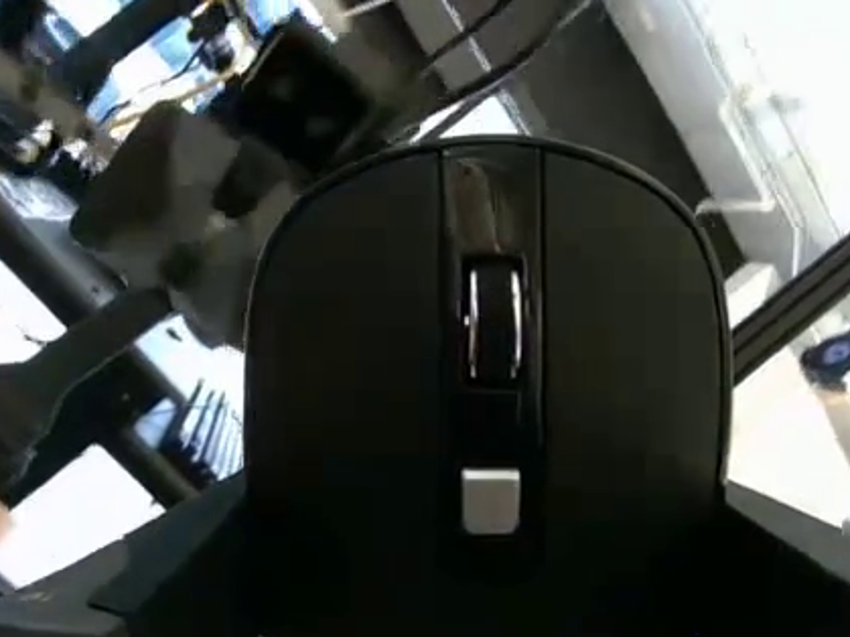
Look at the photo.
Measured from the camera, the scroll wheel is 3 inches away.
